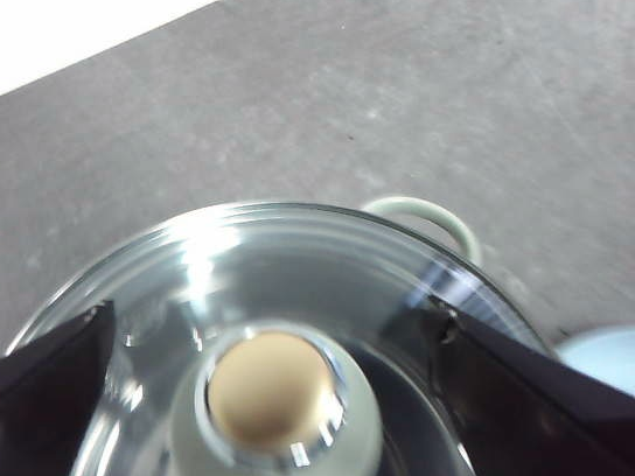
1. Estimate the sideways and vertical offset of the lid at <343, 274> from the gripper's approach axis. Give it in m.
0.036 m right and 0.051 m down
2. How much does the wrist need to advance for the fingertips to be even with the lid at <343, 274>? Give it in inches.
4.7 in
